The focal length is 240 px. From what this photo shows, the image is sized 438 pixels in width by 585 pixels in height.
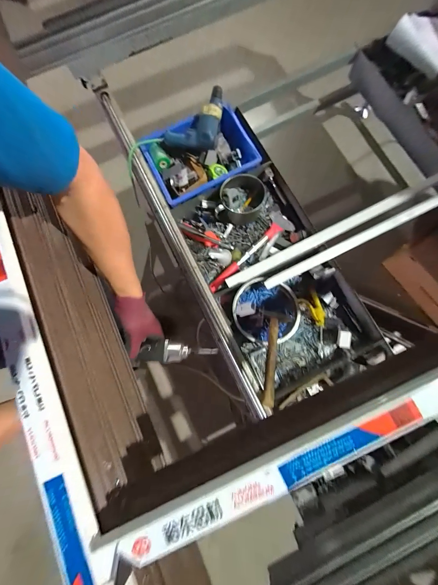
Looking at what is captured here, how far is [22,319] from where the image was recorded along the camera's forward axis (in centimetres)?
28.5

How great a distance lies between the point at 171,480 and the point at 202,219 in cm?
74.8

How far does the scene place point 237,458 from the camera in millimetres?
273

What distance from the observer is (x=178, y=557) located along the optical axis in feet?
1.145

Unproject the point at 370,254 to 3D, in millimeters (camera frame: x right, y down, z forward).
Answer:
(768, -193, 1242)

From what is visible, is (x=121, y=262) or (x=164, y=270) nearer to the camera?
(x=121, y=262)

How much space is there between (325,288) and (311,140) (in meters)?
1.352

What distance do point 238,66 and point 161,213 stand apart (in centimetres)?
153.1

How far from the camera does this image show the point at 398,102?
945mm

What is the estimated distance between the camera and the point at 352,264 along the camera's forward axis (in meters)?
1.286

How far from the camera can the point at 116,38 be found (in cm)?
69.3

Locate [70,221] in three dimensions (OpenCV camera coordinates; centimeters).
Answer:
(-24.1, -11.5, 39.6)

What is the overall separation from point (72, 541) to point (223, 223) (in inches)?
32.19

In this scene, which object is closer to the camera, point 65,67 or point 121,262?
point 121,262

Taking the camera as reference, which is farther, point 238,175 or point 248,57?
point 248,57

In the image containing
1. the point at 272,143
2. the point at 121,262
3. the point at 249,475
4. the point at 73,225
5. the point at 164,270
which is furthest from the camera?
the point at 272,143

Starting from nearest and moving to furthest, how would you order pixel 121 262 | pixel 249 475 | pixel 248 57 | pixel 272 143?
pixel 249 475 < pixel 121 262 < pixel 248 57 < pixel 272 143

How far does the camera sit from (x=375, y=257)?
1251 mm

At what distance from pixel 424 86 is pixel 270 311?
1086 mm

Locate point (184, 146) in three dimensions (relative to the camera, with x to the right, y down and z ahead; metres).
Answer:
(-0.120, -0.502, 0.842)

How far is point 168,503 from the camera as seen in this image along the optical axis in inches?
10.06

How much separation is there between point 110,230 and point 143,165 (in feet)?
1.269

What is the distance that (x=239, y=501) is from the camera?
0.239 metres
